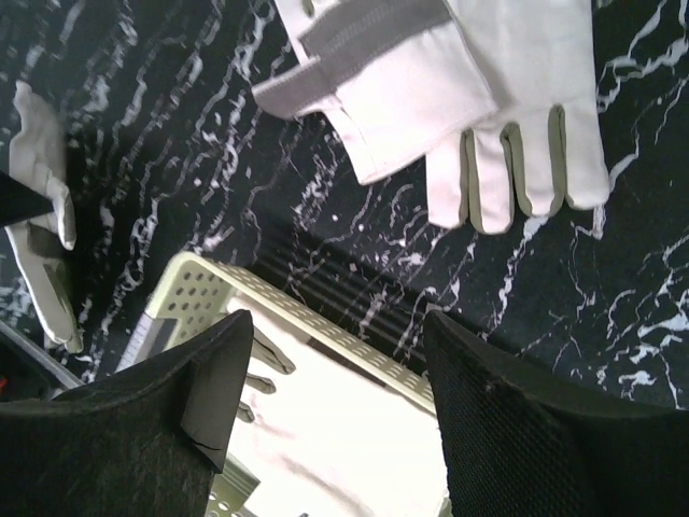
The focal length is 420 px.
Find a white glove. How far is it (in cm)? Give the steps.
Position in the image: (389, 69)
Edges: (275, 116), (456, 26)
Size in pixels = √((456 − 275)² + (116 − 26)²) = 202 px
True size ≈ 17.4 cm
Depth = focal length × true size ÷ size in pixels = 420 × 17.4 ÷ 202 = 36.2 cm
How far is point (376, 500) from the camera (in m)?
0.332
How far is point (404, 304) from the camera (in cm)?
36.4
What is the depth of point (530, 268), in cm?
33.7
